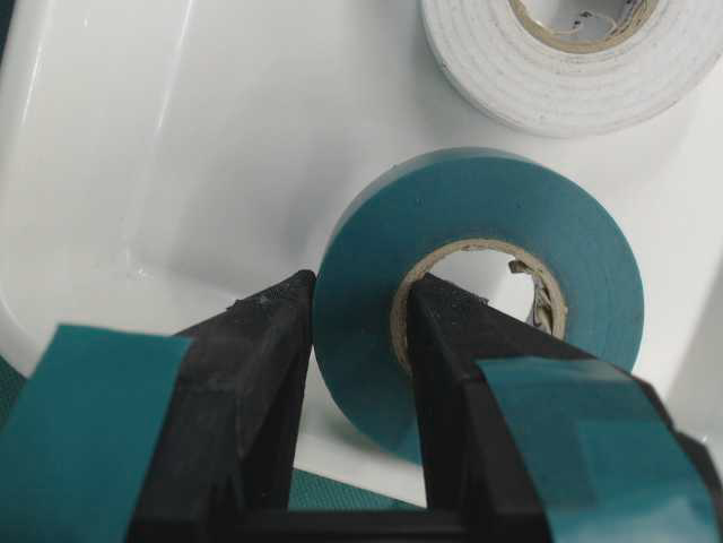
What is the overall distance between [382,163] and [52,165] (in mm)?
85

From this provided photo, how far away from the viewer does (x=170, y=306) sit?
0.444 feet

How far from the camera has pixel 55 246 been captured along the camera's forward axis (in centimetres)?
18.4

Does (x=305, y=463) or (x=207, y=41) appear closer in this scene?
(x=305, y=463)

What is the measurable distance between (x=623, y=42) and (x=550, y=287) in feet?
0.26

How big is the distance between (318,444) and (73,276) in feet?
0.26

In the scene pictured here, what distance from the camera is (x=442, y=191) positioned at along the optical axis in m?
0.12

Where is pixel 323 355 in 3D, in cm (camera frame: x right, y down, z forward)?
(-0.6, 1.5, 13.0)

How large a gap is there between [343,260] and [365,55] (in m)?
0.09

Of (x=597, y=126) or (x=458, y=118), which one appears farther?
(x=458, y=118)

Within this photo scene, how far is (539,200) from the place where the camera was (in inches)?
4.79

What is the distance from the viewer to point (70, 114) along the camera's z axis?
0.18 meters

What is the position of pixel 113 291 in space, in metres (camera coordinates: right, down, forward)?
(-0.067, 0.006, 0.199)

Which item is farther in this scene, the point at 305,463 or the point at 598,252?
the point at 305,463

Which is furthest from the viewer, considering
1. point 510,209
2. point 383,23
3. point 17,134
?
point 383,23

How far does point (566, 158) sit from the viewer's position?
198 mm

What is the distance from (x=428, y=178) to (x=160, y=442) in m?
0.07

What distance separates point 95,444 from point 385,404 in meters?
0.08

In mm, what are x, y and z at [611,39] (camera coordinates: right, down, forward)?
(61, -55, 173)

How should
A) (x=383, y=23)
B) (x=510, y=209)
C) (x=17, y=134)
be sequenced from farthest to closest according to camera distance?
1. (x=383, y=23)
2. (x=17, y=134)
3. (x=510, y=209)

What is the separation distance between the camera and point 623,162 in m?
0.20

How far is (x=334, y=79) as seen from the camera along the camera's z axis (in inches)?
7.79

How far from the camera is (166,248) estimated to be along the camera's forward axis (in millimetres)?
207
